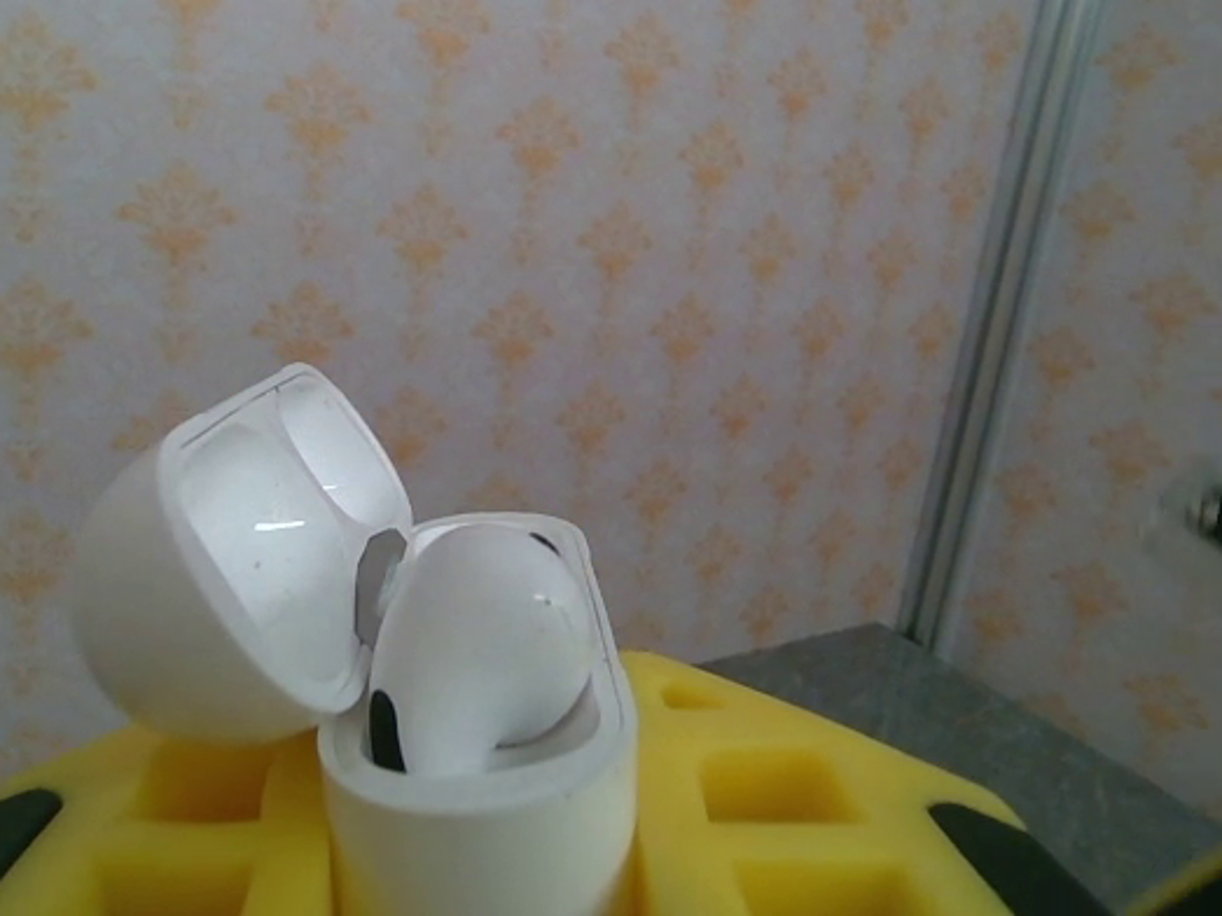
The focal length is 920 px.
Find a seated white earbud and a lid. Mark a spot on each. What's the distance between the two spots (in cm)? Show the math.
Seated white earbud: pixel (482, 660), depth ≈ 6.4 cm
Lid: pixel (253, 508), depth ≈ 7.0 cm
Difference in the image plane ≈ 2.0 cm
Depth difference = 7.0 - 6.4 = 0.6 cm
Straight-line distance = √(difference in the image plane² + depth difference²) = √(2.0² + 0.6²) = 2.1 cm
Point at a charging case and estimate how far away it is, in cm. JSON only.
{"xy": [218, 554], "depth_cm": 6.2}
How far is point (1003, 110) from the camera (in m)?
0.78
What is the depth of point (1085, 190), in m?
0.76
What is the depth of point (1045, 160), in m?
0.77
